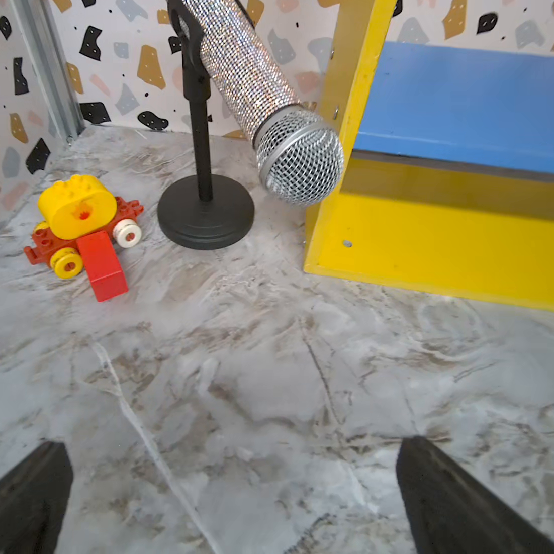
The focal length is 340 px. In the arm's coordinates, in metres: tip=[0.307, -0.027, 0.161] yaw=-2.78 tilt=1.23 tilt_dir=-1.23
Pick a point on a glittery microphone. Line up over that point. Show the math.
Glittery microphone: at (243, 56)
Spot straight below the gripper: (223, 540)
Gap right in the picture ≈ 0.003 m
Gap up in the picture ≈ 0.198 m
Picture right, in the arm's axes = (cos(yaw), sin(yaw)) = (cos(-2.78), sin(-2.78)) = (-0.935, -0.354)
Picture up, in the arm's axes = (-sin(yaw), cos(yaw)) = (0.354, -0.935)
Move = gap right × picture right + gap up × picture up = 0.003 × (-0.935, -0.354) + 0.198 × (0.354, -0.935) = (0.067, -0.186) m
Target = tip + move = (0.307, -0.027) + (0.067, -0.186) = (0.374, -0.213) m
Distance to move = √(0.067² + (-0.186)²) = 0.198 m
Already lined up (within 0.02 m)? 0.198 ≥ 0.02, so no
